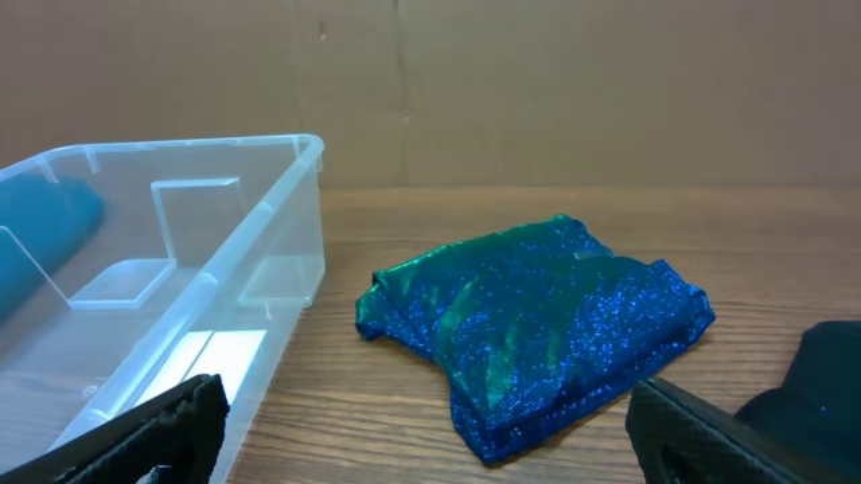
Q1. Which way must you shift to be aligned with the cloth near (x=548, y=320): left or right?
A1. right

Q2. Robot, how far forward along the approach axis is the cloth near (x=548, y=320) from your fingertips?
A2. roughly 0.188 m

